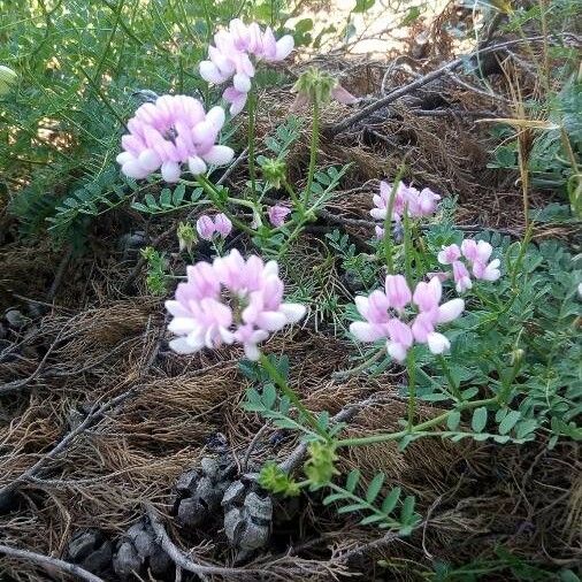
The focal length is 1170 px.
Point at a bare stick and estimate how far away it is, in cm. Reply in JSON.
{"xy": [418, 85], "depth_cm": 50.2}
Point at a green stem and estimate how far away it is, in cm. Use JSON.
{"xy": [415, 427], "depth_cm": 32.4}
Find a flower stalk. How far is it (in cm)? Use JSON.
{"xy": [290, 393], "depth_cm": 30.7}
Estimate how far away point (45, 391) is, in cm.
44.1
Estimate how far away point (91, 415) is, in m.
0.41
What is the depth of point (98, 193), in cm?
45.9
